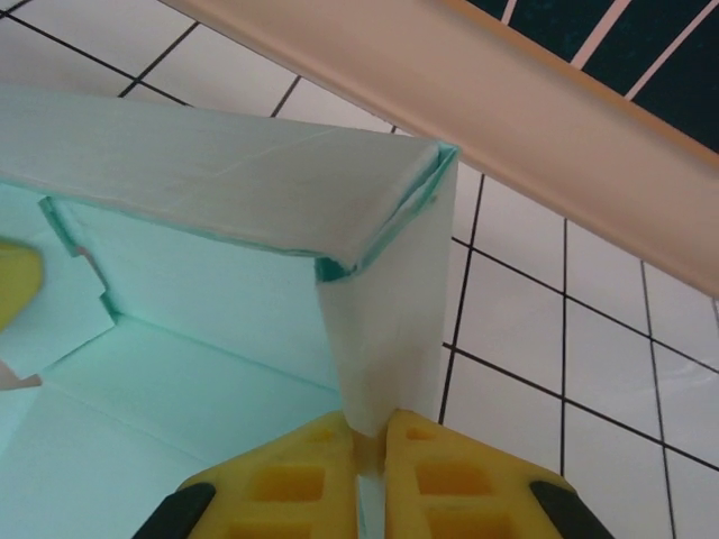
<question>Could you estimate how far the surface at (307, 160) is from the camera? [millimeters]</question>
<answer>92</answer>
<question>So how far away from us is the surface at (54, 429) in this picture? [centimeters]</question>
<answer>18.4</answer>
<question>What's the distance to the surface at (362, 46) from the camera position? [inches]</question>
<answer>16.0</answer>
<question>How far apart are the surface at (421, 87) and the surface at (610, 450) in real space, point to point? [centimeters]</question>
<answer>35.1</answer>
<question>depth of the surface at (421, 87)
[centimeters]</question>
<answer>42.1</answer>
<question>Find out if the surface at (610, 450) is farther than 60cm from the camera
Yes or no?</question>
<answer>No.</answer>
